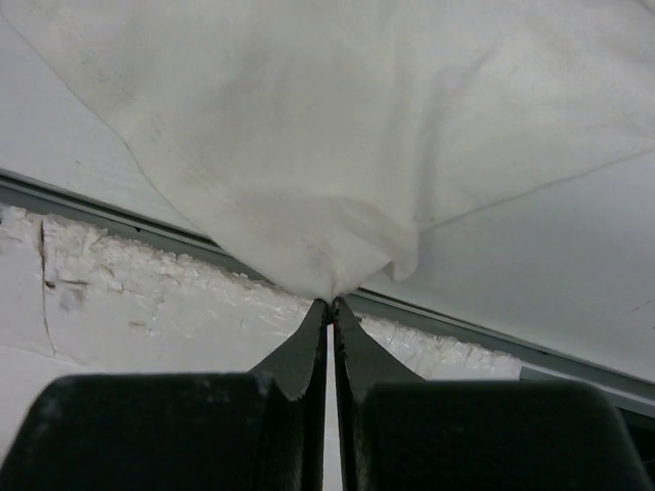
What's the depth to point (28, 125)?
17.2 cm
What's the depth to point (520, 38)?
14.0 cm
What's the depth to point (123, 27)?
15.0 cm
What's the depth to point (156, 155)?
17.1 cm
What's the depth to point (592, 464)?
3.0 cm
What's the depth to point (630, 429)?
20.8 cm
